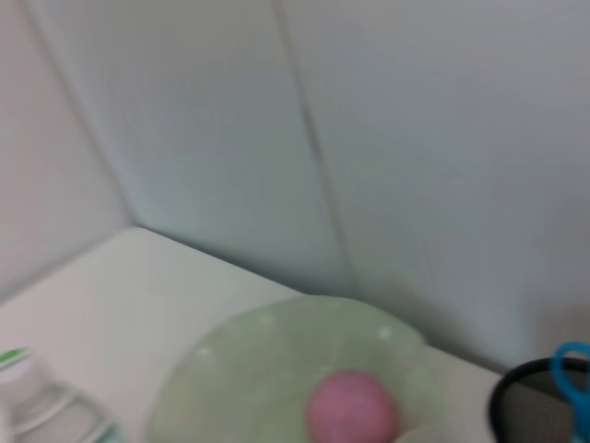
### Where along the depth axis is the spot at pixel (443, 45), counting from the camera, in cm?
Around 34.4 cm.

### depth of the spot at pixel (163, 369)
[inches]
Around 21.6 in.

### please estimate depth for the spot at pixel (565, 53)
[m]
Around 0.297 m.

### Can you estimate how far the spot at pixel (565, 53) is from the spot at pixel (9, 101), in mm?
Around 638 mm.

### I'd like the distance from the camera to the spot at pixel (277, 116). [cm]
Around 49.2 cm.

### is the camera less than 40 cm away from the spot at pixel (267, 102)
No.

